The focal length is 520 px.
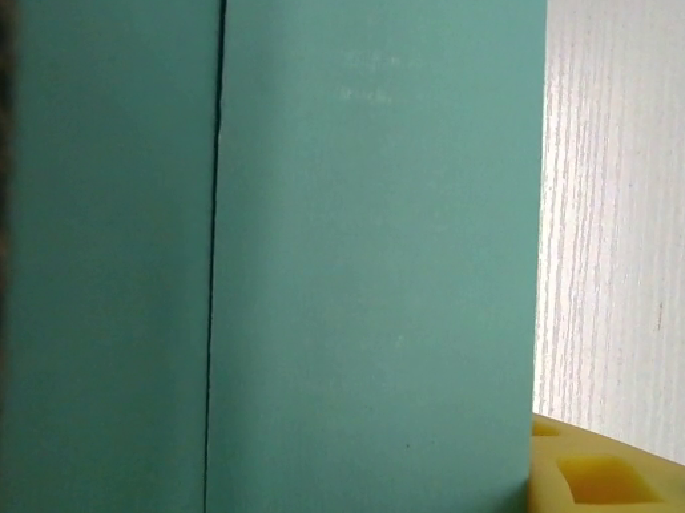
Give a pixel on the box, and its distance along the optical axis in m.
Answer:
(321,258), 0.061 m

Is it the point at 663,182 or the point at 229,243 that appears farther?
the point at 663,182

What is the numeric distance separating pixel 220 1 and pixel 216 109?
0.041 ft

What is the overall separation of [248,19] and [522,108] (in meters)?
0.04

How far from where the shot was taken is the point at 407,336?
0.203 feet

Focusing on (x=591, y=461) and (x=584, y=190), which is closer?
(x=591, y=461)

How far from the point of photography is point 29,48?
0.06 m

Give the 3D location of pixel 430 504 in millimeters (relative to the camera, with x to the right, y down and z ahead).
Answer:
(10, 29, 62)

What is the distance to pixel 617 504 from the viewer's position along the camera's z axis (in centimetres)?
6.2

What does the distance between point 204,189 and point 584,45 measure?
0.512 ft

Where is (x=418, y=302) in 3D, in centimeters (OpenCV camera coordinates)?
(0.9, 0.5, 6.2)

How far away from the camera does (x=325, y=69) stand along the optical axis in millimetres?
60

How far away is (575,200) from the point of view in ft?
0.55

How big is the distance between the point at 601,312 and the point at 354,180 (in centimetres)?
13.9

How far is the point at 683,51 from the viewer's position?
171mm

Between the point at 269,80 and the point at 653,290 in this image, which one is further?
the point at 653,290

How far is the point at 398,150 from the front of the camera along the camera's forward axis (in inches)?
2.41

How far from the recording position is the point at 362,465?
6.1 centimetres
